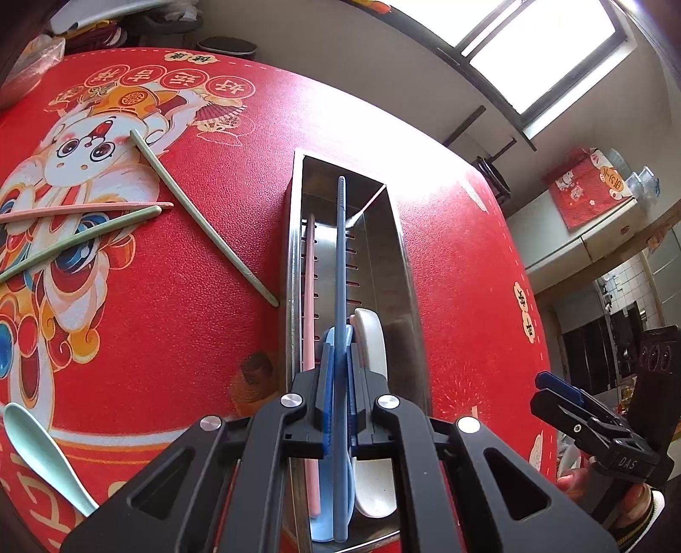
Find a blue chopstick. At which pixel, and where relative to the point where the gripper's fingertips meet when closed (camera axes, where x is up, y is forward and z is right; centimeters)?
(341,272), offset (4.0, 1.0, 0.2)

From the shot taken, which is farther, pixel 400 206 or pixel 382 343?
pixel 400 206

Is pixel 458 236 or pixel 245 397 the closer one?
pixel 245 397

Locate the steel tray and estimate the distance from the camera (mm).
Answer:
(294, 238), 155 mm

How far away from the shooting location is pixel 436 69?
0.84m

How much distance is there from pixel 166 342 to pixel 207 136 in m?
0.20

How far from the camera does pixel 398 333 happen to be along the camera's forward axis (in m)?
0.19

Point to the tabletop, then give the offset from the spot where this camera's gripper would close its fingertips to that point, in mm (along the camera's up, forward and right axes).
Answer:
(179, 332), offset (5, 5, -96)

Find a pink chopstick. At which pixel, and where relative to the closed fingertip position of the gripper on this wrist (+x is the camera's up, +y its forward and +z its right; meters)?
(310,289), offset (0.030, 0.054, -0.020)

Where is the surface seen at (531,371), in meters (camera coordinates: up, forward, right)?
(-0.141, 0.316, 0.307)

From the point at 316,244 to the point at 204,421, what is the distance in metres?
0.17

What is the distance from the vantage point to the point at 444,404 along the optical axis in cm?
20.7

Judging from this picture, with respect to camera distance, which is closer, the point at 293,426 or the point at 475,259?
the point at 293,426

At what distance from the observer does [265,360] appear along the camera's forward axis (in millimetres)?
155

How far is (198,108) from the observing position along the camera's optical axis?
21.7 centimetres

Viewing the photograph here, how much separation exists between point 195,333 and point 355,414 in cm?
11.1

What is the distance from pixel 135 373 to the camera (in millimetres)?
111

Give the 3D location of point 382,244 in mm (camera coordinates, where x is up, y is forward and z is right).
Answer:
(33, 221, 38)

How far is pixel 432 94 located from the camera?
0.96 metres

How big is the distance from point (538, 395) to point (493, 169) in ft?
4.48

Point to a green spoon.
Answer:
[38,451]

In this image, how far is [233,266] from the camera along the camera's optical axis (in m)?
0.17
